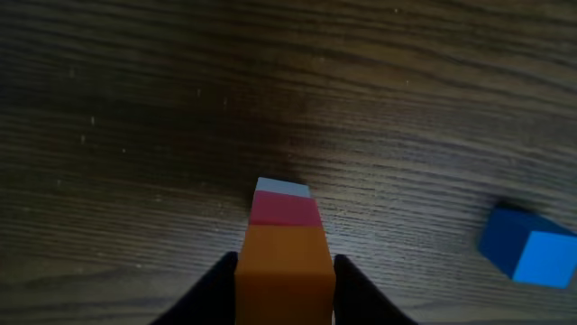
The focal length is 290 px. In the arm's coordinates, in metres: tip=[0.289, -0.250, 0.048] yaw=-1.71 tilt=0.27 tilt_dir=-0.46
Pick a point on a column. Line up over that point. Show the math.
Column: pixel (286, 262)
Spot straight below the gripper: (282, 271)
Offset right in the picture ≈ 0.000 m
Offset up in the picture ≈ 0.011 m
Picture right, in the arm's axes = (cos(yaw), sin(yaw)) = (cos(-1.71), sin(-1.71)) = (-0.139, -0.990)
Picture up, in the arm's axes = (-sin(yaw), cos(yaw)) = (0.990, -0.139)
Move = offset right × picture right + offset up × picture up = 0.000 × (-0.139, -0.990) + 0.011 × (0.990, -0.139) = (0.011, -0.002) m
New position = tip + move = (0.289, -0.250) + (0.011, -0.002) = (0.300, -0.252) m
Length of the move = √(0.011² + (-0.002)²) = 0.011 m
Lined up to begin with (within 0.02 m)? 0.011 < 0.02, so yes
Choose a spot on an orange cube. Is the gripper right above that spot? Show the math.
Orange cube: pixel (284, 284)
Spot straight below the gripper: (282, 271)
Offset right in the picture ≈ 0.000 m
Offset up in the picture ≈ 0.007 m (as if seen from straight overhead; perspective puts the point's pixel below the landing spot)
Picture right, in the arm's axes = (cos(yaw), sin(yaw)) = (cos(-1.71), sin(-1.71)) = (-0.139, -0.990)
Picture up, in the arm's axes = (-sin(yaw), cos(yaw)) = (0.990, -0.139)
Move = offset right × picture right + offset up × picture up = 0.000 × (-0.139, -0.990) + 0.007 × (0.990, -0.139) = (0.007, -0.001) m
New position = tip + move = (0.289, -0.250) + (0.007, -0.001) = (0.296, -0.251) m
Length of the move = √(0.007² + (-0.001)²) = 0.007 m
Lined up (within 0.02 m)? 0.007 < 0.02, so yes
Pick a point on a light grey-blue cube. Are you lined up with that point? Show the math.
Light grey-blue cube: pixel (283, 188)
Spot straight below the gripper: (282, 271)
Offset right in the picture ≈ 0.001 m
Offset up in the picture ≈ 0.015 m
Picture right, in the arm's axes = (cos(yaw), sin(yaw)) = (cos(-1.71), sin(-1.71)) = (-0.139, -0.990)
Picture up, in the arm's axes = (-sin(yaw), cos(yaw)) = (0.990, -0.139)
Move = offset right × picture right + offset up × picture up = 0.001 × (-0.139, -0.990) + 0.015 × (0.990, -0.139) = (0.015, -0.003) m
New position = tip + move = (0.289, -0.250) + (0.015, -0.003) = (0.304, -0.253) m
Length of the move = √(0.015² + (-0.003)²) = 0.015 m
Lined up (within 0.02 m)? 0.015 < 0.02, so yes
